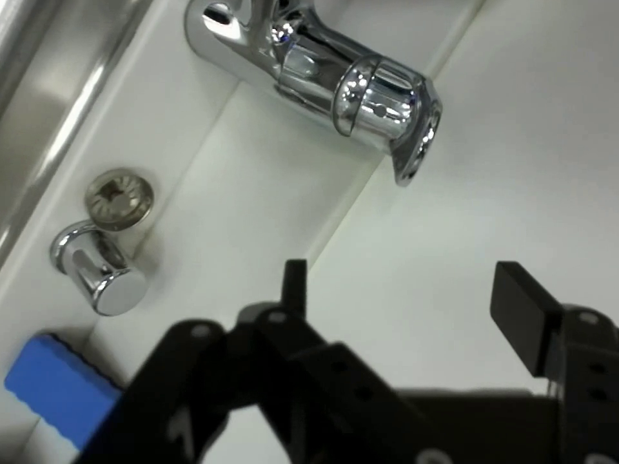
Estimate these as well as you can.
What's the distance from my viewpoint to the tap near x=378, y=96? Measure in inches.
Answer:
10.4in
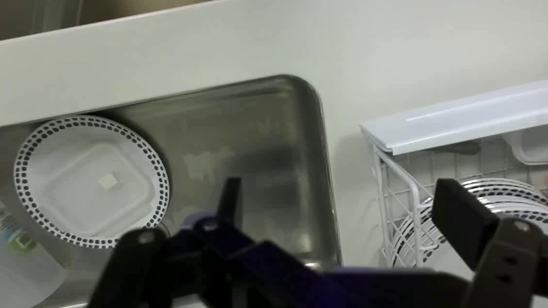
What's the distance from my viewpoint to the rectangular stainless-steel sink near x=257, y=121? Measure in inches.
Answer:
24.1in
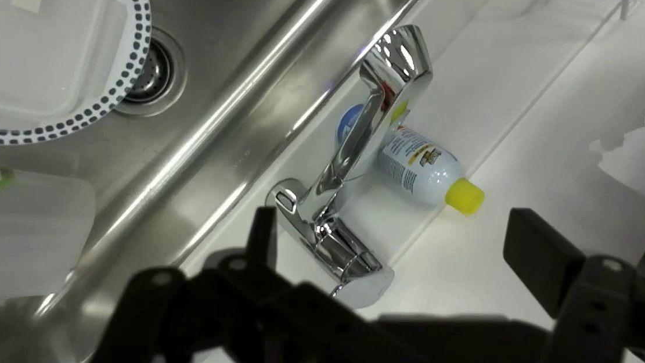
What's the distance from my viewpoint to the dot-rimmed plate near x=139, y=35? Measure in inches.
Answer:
18.7in
